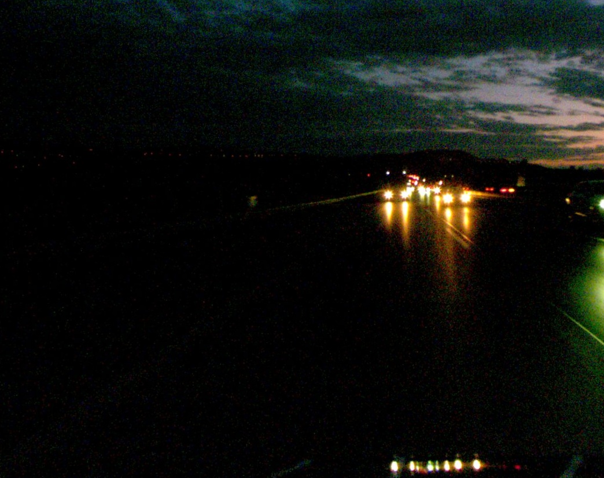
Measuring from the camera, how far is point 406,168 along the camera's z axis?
6150cm

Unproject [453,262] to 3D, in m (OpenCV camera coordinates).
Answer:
(3.32, 0.52, 11.18)

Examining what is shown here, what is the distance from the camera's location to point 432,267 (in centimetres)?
1069

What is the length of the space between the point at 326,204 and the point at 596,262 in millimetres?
32074

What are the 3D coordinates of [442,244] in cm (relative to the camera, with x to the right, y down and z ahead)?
(397, 18, 1449)

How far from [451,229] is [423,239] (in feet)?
11.4

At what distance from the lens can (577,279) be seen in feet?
27.8

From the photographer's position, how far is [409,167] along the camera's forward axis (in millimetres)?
63770

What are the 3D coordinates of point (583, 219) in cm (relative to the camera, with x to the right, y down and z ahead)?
(1020, -64, 1764)

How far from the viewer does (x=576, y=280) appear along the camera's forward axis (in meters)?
8.28

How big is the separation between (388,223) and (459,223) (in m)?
3.39

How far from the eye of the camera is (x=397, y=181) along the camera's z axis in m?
59.1

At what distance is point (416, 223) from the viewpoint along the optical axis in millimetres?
22956

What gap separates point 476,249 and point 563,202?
8.38 metres

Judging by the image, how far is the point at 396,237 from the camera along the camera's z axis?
680 inches

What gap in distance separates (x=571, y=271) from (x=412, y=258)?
12.3ft

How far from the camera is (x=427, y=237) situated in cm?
1678
